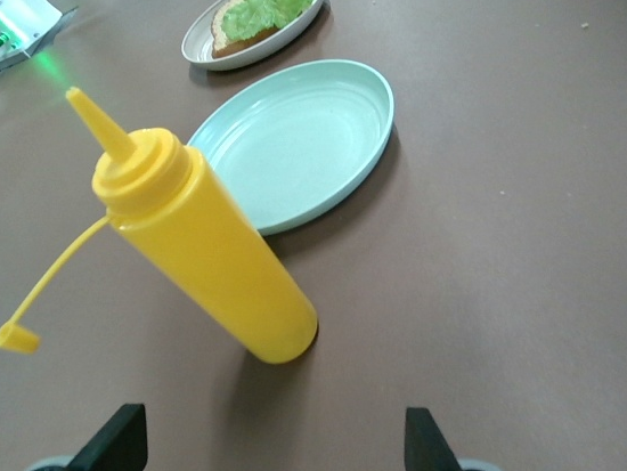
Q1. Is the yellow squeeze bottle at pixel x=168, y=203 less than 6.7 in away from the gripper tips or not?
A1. Yes

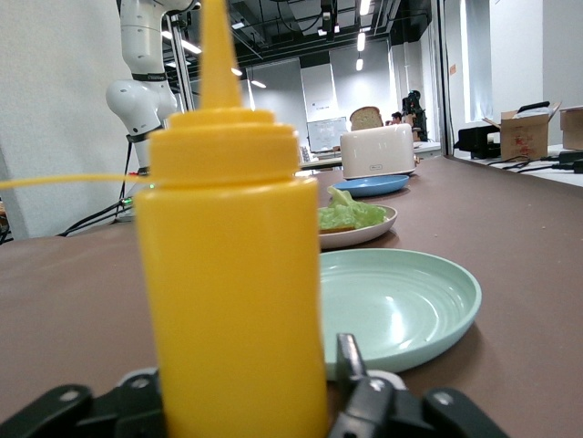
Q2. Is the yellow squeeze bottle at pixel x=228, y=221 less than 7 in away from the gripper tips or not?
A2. Yes

